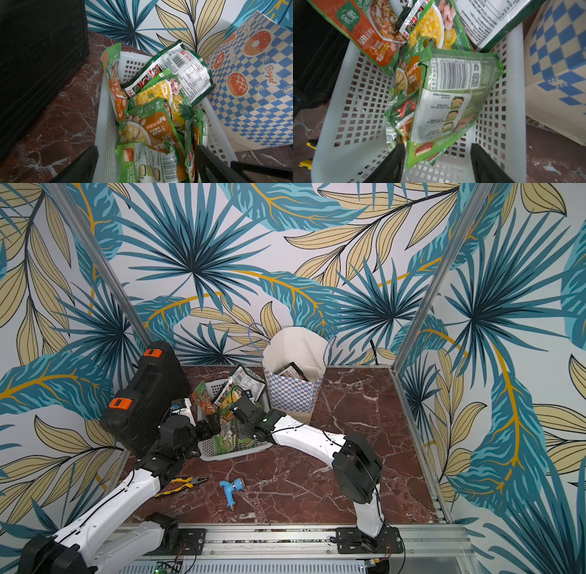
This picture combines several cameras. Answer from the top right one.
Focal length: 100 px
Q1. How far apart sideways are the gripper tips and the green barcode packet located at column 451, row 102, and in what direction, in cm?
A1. right 1.5

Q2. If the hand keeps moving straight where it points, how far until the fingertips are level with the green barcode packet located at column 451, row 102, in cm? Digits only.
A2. 3.3

